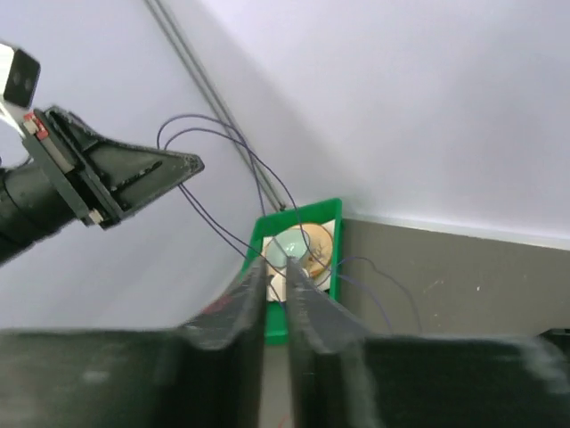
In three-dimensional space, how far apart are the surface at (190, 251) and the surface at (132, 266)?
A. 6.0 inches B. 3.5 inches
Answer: A
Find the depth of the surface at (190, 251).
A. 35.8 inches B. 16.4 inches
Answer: A
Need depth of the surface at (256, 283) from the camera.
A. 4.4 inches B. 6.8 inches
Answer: A
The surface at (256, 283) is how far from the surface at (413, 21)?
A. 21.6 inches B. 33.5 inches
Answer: A
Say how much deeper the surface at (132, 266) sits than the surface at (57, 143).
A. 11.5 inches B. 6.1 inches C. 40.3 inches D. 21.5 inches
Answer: D
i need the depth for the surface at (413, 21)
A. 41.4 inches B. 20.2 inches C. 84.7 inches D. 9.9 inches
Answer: B
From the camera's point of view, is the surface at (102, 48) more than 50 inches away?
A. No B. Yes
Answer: A
